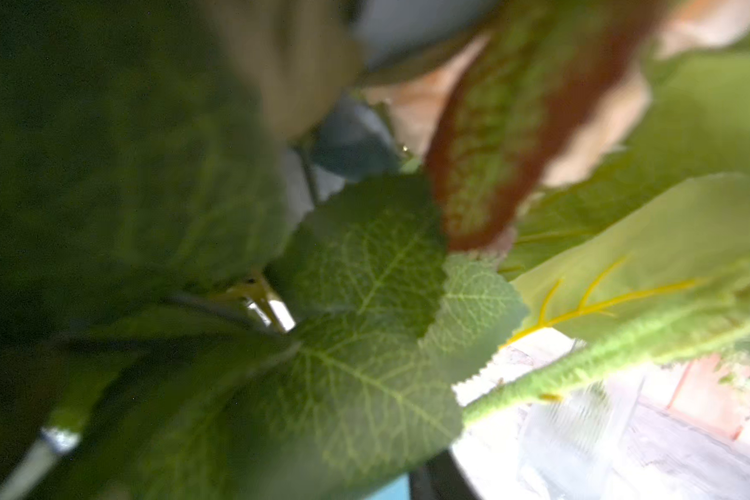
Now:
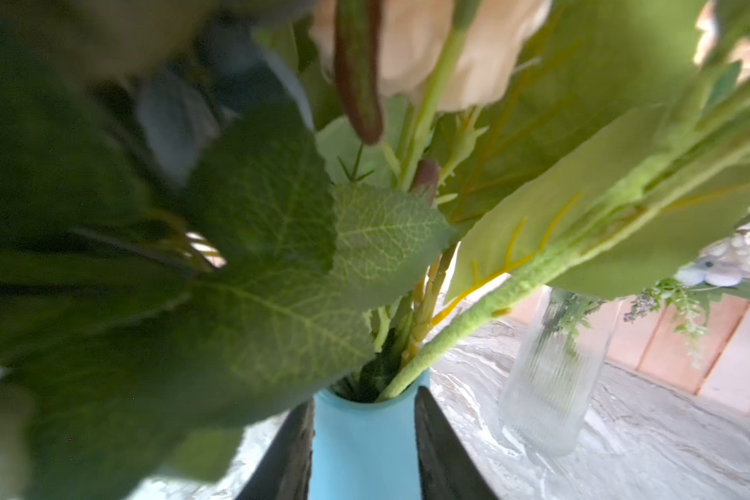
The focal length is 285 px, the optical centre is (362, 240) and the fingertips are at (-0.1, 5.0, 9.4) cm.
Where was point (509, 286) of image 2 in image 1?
[561, 369]
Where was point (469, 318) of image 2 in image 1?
[511, 395]
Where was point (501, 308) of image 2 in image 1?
[550, 393]
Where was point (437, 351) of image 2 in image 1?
[476, 418]
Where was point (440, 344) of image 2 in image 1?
[477, 413]
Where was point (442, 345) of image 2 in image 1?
[481, 415]
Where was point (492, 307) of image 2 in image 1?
[540, 388]
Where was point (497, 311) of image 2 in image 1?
[545, 395]
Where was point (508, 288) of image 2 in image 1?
[560, 372]
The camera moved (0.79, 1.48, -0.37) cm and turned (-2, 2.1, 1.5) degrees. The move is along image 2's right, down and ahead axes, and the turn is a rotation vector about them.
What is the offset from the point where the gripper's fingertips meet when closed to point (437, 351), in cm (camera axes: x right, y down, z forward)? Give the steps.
Same point in image 1: (476, 418)
Lens distortion: small
Corrected for the turn = (476, 418) rotated by (2, -2.1, -1.5) degrees = (466, 399)
Disparity in y = 399 - 351 = 48 px
Pixels from centre = 399 - 240 = 159 px
Depth = (focal length * move down - pixels from centre * move ahead) / disparity = (285 * 1.48 - 159 * (-0.37)) / 48 = (421.8 - (-58.83)) / 48 = 480.63 / 48 = 10.0 cm
Right of the camera: about 2.7 cm
Down from the camera: about 3.6 cm
From the fingertips = (right, down, depth) - fingertips = (2.7, 3.6, 10.0) - (-0.1, 5.0, 9.4) = (2.8, -1.4, 0.6) cm
Between the fingers? maybe
